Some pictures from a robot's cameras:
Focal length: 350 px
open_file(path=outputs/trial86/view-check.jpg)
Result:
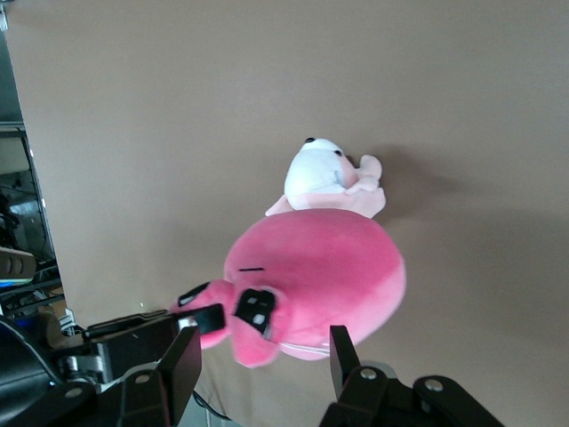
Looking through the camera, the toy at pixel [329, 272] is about 22.7 cm away.
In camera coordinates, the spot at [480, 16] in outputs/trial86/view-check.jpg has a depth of 44.1 cm.
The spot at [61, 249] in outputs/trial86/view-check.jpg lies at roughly 134.7 cm from the camera.
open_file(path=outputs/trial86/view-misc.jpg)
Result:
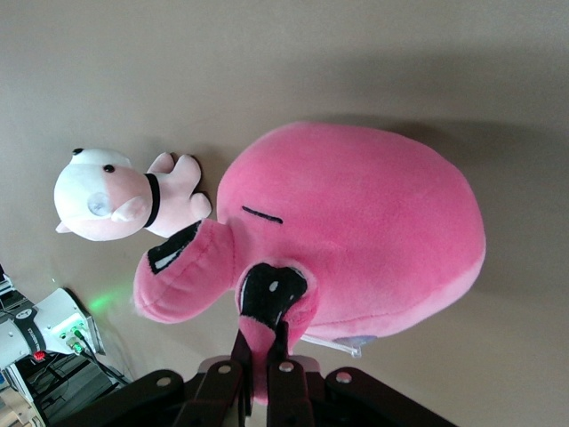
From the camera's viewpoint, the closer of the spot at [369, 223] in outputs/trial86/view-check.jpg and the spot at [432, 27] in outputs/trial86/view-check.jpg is the spot at [369, 223] in outputs/trial86/view-check.jpg.
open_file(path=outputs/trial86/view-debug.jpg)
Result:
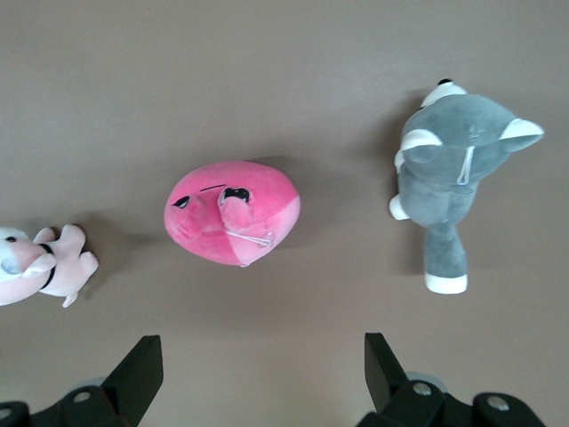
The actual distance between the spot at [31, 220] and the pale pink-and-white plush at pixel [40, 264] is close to 19.4 cm.
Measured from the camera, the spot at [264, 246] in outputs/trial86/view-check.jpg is 26.2 cm away.
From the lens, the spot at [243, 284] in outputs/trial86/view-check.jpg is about 23.2 cm away.
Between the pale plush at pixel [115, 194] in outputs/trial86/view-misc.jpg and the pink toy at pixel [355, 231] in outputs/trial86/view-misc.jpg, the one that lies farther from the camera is the pale plush.
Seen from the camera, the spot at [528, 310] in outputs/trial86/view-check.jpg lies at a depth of 49.4 cm.
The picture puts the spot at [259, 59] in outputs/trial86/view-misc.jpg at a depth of 36.5 cm.
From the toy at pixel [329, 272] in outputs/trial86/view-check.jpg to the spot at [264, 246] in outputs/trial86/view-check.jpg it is 5.8 cm.
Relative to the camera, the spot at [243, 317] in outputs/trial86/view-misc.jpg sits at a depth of 13.9 cm.
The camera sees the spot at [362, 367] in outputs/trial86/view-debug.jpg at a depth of 63.3 cm.
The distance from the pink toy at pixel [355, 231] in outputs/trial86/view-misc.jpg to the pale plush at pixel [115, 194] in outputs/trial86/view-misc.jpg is 30.4 cm.
